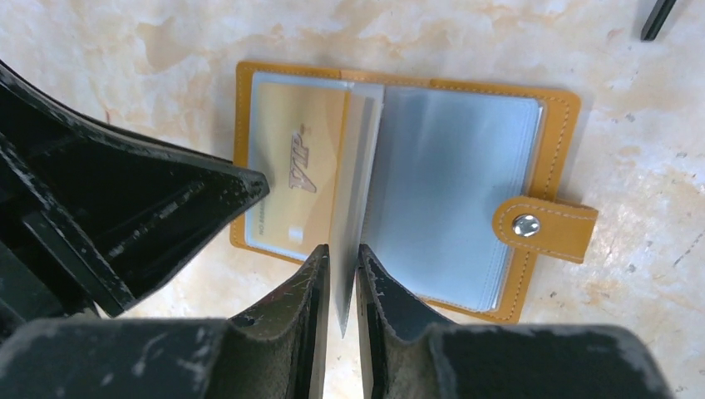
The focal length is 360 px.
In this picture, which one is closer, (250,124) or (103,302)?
(103,302)

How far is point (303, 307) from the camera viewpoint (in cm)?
8.3

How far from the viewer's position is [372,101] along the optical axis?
16.0 centimetres

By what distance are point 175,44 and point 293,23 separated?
7.8cm

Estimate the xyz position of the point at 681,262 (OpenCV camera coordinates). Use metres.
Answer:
(0.128, 0.024, 0.139)

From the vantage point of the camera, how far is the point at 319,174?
0.579 feet

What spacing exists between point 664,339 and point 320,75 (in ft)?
0.619

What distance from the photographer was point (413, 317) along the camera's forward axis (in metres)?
0.076

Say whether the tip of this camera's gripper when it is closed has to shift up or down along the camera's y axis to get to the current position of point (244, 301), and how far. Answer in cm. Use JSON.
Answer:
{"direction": "down", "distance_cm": 4.3}

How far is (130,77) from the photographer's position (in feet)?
0.733

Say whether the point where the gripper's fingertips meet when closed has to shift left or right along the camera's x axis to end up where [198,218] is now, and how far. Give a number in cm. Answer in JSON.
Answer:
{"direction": "left", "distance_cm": 6.4}

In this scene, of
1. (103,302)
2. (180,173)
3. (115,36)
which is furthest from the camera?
(115,36)

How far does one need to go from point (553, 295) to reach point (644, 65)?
9.8 cm

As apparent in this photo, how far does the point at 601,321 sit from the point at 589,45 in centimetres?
11.4

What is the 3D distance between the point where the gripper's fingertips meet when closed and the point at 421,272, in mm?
47

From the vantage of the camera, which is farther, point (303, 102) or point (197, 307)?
point (197, 307)

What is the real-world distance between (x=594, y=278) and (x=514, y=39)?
0.105 m

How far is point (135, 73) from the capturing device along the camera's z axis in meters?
0.221

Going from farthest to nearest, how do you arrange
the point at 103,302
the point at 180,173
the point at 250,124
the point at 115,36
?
the point at 115,36
the point at 250,124
the point at 180,173
the point at 103,302

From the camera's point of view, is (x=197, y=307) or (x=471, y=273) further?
(x=197, y=307)

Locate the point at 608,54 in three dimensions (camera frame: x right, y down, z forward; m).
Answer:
(0.096, -0.055, 0.134)

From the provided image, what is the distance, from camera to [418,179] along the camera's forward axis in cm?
16.5

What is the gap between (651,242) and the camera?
5.56 inches

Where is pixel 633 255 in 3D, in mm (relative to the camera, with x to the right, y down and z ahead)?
(114, 22, 144)

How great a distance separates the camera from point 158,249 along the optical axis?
14.6 cm

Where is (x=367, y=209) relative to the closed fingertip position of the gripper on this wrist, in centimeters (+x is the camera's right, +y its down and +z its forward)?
(1.1, -1.7, 2.8)

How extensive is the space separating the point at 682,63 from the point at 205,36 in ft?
0.704
